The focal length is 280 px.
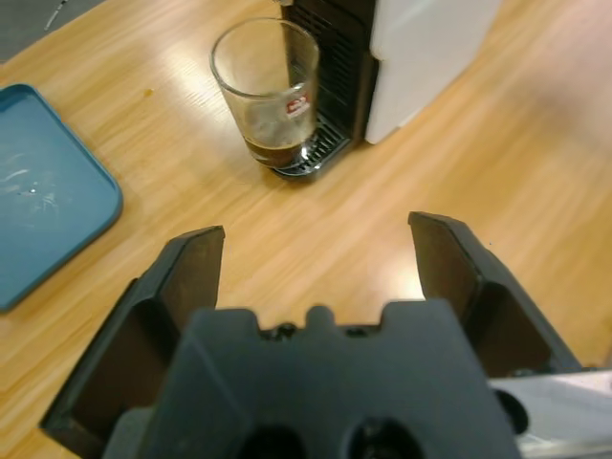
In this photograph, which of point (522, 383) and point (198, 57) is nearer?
point (522, 383)

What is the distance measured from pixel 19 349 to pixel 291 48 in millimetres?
328

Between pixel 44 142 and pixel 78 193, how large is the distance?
0.08 m

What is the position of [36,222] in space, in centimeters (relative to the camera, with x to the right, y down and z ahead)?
(-26.2, -2.4, 26.4)

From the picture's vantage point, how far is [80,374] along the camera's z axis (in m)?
0.06

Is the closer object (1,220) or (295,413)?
(295,413)

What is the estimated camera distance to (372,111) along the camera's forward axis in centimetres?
24.3

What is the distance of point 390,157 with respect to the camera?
28.6 centimetres

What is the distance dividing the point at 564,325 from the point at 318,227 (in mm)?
223

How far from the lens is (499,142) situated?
11.47 inches

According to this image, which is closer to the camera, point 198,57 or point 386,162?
point 386,162

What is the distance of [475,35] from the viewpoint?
0.27 meters

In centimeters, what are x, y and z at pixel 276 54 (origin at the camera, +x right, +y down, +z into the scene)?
(-2.8, -15.0, 21.9)

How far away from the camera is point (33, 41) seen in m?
1.42

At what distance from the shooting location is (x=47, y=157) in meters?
0.29

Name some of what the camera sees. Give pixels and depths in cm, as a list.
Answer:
- black drip grille [311,157]: 25.8 cm

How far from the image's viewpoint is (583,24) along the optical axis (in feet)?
1.16

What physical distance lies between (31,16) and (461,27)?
7.927 feet
